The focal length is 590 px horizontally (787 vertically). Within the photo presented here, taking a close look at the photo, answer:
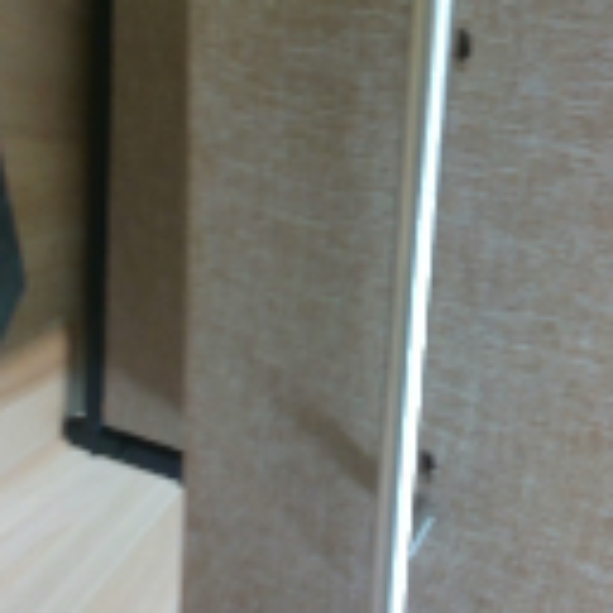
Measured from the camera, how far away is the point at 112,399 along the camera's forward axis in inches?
19.92

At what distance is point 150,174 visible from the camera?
19.10 inches

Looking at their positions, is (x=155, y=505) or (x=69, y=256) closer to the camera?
(x=69, y=256)

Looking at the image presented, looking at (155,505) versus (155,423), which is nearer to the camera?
(155,423)

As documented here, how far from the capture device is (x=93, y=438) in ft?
1.684

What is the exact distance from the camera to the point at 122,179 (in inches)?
19.44

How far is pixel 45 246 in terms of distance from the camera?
0.474m

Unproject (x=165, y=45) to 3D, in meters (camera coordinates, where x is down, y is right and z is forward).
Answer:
(-0.156, -0.114, 0.478)

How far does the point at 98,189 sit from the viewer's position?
504mm

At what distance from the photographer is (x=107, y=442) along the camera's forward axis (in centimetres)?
51.2

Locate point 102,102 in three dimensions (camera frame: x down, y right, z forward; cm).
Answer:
(-12.8, -17.2, 50.1)

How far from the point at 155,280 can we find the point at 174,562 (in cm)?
38.6

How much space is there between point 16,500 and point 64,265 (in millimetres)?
145

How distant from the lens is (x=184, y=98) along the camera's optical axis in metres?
0.476

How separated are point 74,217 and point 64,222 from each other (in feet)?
0.044

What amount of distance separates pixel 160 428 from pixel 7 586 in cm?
14.4

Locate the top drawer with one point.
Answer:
[289, 313]
